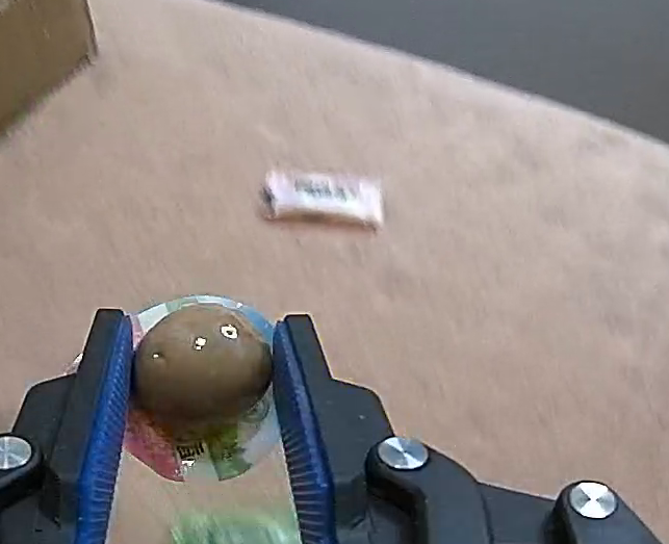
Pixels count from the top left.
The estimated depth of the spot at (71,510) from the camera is 7.3cm.
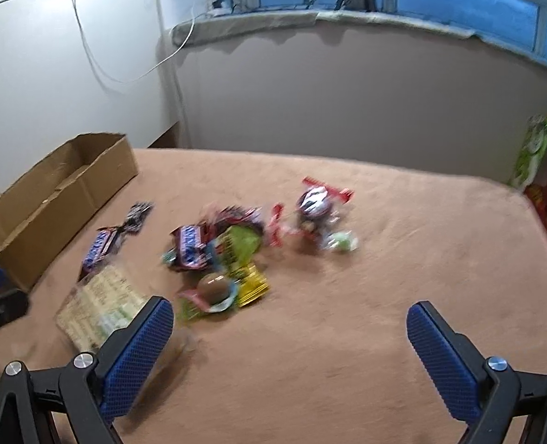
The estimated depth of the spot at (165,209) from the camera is 32.9cm.
